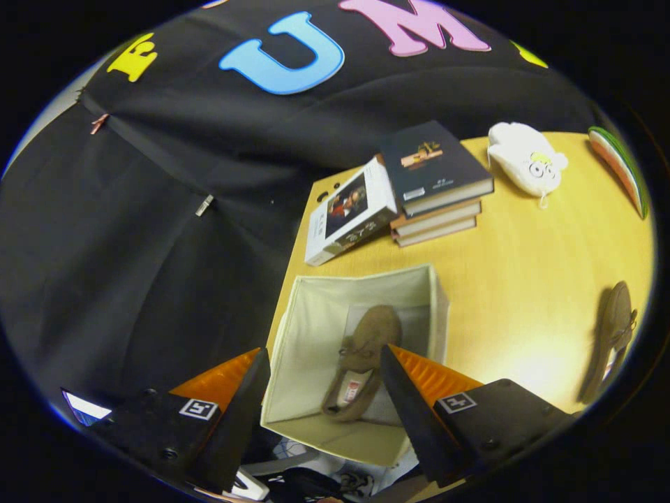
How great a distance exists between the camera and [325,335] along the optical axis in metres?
0.37

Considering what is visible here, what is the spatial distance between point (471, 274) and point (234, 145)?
81.3cm

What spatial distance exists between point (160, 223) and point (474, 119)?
3.797ft

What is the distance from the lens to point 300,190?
33.80 inches

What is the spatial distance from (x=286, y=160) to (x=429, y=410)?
2.702 ft

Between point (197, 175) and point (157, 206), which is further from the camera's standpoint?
point (197, 175)

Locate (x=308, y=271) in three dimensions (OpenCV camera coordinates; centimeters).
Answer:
(-6.9, 5.8, 58.4)

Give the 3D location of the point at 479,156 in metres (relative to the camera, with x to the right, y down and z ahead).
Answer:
(0.364, -0.278, 0.446)

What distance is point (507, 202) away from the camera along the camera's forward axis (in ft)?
1.17

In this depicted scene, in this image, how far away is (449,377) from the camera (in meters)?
0.09

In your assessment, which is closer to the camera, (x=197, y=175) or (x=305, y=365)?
(x=305, y=365)

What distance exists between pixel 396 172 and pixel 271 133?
478 mm

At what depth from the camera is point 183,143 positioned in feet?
2.05

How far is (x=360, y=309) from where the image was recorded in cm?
41.7

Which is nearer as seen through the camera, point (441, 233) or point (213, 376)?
point (213, 376)

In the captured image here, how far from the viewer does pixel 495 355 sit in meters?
0.25

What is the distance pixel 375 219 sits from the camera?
39.7cm

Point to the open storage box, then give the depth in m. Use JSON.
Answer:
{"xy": [301, 328], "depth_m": 0.324}

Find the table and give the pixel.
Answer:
[535,279]
